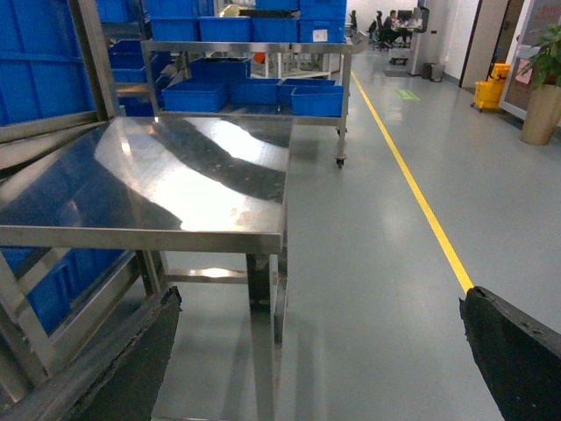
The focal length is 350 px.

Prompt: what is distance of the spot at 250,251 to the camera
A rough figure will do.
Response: 53 centimetres

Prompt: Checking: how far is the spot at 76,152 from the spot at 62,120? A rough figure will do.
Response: 17 centimetres

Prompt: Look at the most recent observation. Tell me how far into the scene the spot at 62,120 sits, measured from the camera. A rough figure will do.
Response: 90 centimetres

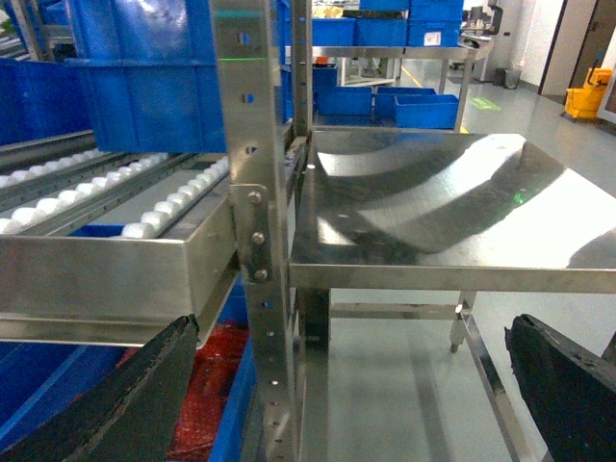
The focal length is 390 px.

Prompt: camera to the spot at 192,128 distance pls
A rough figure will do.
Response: 73 centimetres

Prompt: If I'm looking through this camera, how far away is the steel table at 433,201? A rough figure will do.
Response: 66 centimetres

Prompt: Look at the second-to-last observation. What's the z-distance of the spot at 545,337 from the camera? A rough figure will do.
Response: 8 centimetres

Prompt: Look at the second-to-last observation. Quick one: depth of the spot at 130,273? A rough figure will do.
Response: 130 centimetres

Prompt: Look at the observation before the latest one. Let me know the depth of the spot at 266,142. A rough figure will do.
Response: 87 centimetres

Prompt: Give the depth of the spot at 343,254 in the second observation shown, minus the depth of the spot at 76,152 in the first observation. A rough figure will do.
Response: -30 centimetres

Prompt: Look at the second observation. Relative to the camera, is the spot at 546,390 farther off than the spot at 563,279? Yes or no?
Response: No

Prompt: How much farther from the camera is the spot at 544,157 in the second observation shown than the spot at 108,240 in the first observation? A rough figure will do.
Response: 32 centimetres

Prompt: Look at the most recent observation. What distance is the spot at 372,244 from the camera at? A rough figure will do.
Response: 54 centimetres

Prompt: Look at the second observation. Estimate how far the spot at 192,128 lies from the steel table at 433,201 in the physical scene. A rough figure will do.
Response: 46 centimetres

